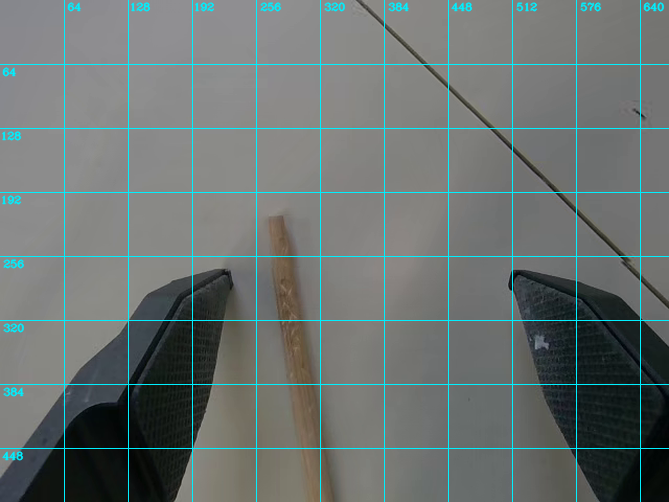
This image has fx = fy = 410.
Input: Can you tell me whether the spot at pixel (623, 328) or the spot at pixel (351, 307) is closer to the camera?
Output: the spot at pixel (623, 328)
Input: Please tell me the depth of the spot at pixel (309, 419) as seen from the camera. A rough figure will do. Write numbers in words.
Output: four inches
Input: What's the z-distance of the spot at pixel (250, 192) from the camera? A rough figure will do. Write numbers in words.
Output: four inches
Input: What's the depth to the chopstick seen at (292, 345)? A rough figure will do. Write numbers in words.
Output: four inches
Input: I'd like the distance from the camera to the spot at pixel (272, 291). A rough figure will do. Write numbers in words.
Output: four inches
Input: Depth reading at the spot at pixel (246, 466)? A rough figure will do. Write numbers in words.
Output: four inches
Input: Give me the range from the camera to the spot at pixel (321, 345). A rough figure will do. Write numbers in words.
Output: four inches
